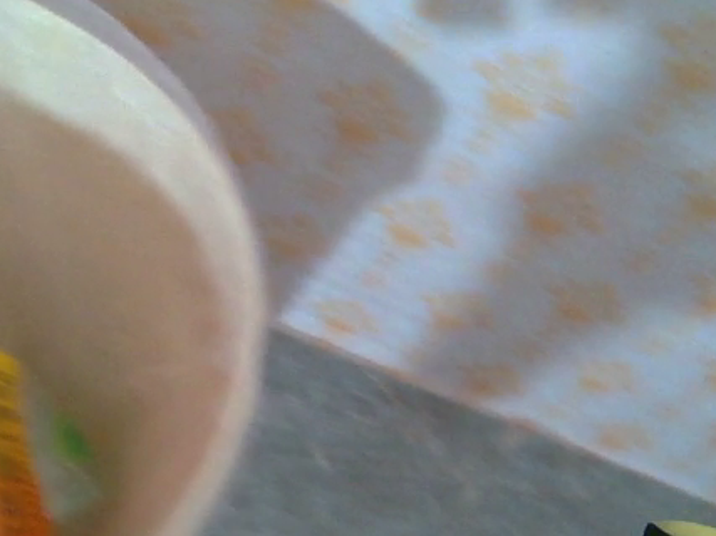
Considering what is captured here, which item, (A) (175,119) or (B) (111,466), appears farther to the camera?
(B) (111,466)

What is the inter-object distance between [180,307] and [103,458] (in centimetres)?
11.8

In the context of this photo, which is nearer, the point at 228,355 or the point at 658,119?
the point at 228,355

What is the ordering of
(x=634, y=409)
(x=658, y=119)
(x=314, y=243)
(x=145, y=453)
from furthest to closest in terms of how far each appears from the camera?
(x=634, y=409)
(x=314, y=243)
(x=658, y=119)
(x=145, y=453)

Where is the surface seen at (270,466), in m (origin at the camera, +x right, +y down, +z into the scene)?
(-0.067, 0.152, 0.492)

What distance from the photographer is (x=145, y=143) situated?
248mm

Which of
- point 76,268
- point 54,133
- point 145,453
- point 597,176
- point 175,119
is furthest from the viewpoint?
point 597,176

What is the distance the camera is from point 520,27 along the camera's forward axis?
366mm

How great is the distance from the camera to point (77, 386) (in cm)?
34.6

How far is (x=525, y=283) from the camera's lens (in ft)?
1.65

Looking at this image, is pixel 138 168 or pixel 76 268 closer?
pixel 138 168

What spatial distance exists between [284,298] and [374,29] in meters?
0.25

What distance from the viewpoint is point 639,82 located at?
37.8 cm

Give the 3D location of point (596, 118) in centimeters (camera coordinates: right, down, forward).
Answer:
(13.5, -8.5, 39.7)

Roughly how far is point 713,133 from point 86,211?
1.119ft

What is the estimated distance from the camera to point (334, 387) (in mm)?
561

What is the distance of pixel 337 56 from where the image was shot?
0.39 metres

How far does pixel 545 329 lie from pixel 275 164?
249 millimetres

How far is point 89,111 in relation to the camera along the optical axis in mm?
254

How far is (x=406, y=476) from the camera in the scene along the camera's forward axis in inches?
21.24

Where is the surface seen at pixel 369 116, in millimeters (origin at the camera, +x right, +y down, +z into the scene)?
(6, -94, 419)

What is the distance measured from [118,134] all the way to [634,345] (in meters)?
0.43

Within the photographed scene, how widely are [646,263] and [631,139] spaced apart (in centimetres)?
10.4
